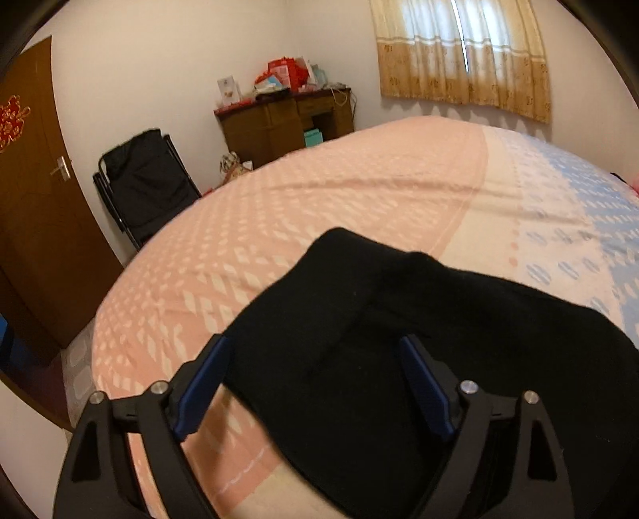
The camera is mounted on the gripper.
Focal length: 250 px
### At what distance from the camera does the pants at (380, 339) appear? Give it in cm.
The pants at (380, 339) sits about 10.8 cm away.

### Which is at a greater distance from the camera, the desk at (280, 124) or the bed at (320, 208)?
The desk.

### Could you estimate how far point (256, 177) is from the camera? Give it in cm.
Around 37.8 cm.

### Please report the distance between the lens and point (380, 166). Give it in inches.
Looks like 13.4 in.

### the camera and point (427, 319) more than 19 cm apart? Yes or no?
No.

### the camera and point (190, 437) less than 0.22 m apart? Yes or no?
Yes.

